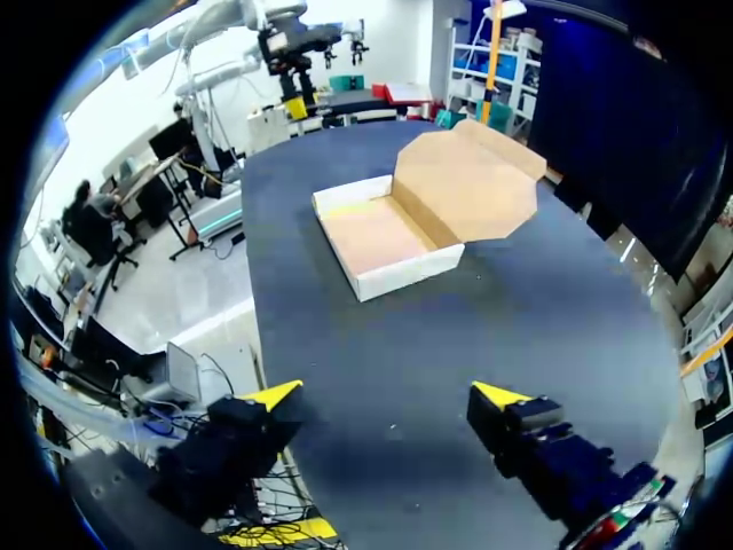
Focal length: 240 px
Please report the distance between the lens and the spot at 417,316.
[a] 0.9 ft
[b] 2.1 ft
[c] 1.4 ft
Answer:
[a]
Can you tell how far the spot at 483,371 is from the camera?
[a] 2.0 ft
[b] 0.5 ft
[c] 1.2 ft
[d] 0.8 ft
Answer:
[d]
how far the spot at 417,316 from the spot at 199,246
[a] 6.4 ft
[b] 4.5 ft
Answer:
[a]
